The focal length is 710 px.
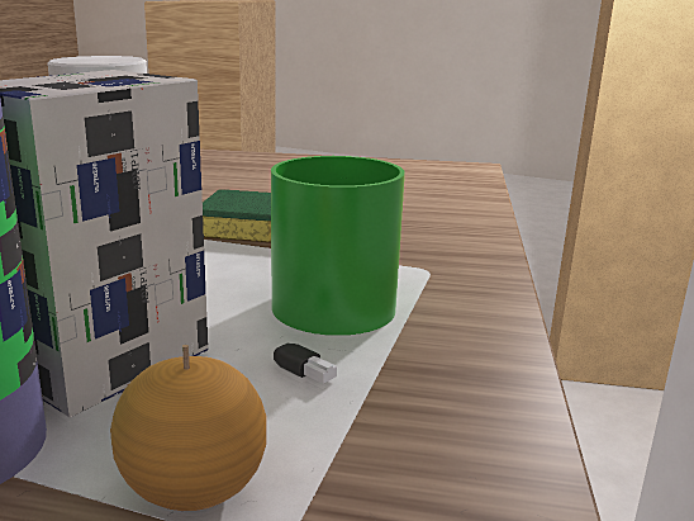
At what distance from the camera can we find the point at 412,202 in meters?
0.753

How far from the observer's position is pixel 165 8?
260.6cm

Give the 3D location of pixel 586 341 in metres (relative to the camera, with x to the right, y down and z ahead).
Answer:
(0.574, 0.196, 1.777)

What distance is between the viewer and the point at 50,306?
335 millimetres

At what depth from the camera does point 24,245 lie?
334 millimetres

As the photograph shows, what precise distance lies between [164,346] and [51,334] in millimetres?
71

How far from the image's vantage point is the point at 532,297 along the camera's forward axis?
0.527 meters

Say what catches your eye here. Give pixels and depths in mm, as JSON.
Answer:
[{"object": "plug", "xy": [304, 363], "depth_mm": 400}, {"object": "mug", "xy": [336, 242], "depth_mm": 433}, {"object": "box", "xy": [108, 226], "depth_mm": 346}]

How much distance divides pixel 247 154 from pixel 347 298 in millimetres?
550

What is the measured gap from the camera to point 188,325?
409mm

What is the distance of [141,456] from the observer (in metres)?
0.268

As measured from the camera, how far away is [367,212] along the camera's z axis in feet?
1.416

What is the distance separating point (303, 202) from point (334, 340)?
0.089m

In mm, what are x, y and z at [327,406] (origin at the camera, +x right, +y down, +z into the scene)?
(-11, 77, 377)
